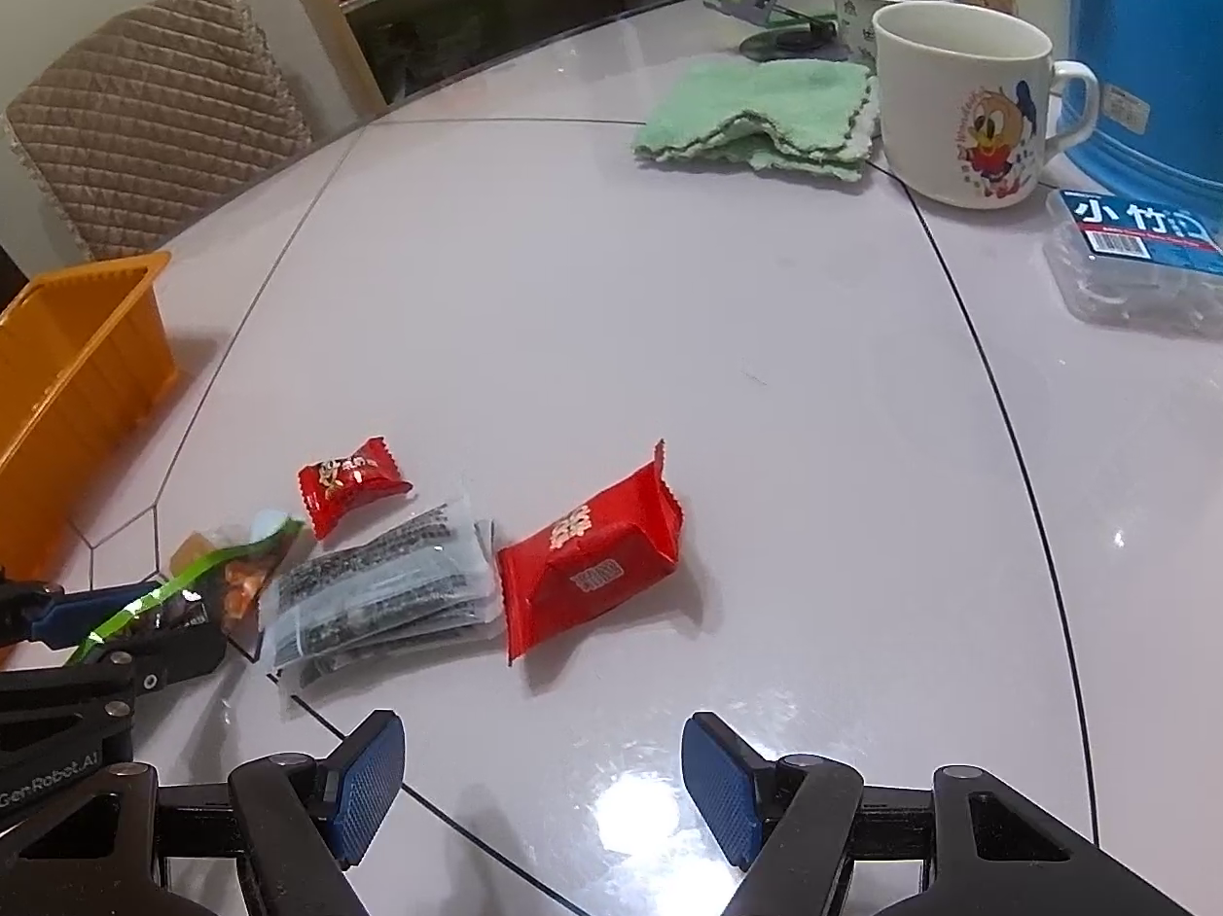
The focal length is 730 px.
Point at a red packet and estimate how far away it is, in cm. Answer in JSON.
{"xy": [594, 554], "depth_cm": 19.6}
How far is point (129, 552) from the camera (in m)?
0.310
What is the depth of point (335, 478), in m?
0.261
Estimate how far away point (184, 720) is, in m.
0.247
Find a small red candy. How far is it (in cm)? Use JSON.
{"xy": [349, 483], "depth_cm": 26.0}
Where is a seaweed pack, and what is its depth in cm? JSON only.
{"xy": [382, 595], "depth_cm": 21.8}
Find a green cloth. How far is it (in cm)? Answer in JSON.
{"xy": [758, 112], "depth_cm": 29.9}
